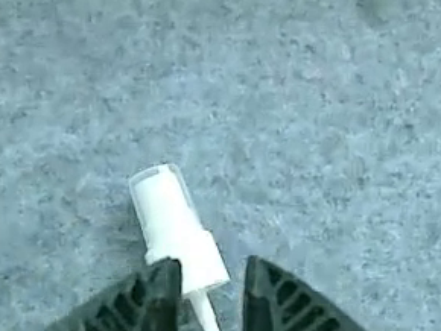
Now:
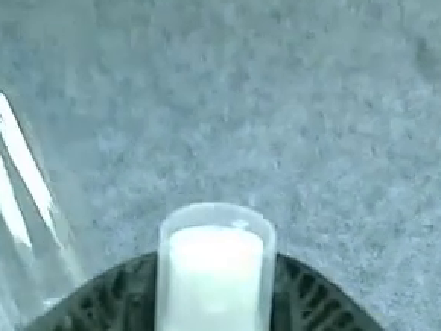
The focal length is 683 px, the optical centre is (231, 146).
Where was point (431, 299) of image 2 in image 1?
[411, 255]
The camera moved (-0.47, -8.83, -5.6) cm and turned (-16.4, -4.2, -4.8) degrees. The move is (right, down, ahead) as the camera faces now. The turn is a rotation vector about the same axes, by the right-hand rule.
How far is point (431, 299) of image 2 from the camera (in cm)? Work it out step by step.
In image 1: (411, 255)
Lens distortion: small
With the camera's turn undone = (411, 255) rotated by (16.4, 4.2, 4.8) degrees = (463, 76)
Disparity in y = 76 − 299 = -223 px
Pixels from centre = 76 − 146 = -70 px
Depth = (focal length × move down − pixels from centre × move ahead) ÷ disparity = (683 × (-8.83) − (-70) × (-5.6)) ÷ (-223) = (-6030.89 − 392) ÷ (-223) = -6422.89 ÷ (-223) = 28.8 cm
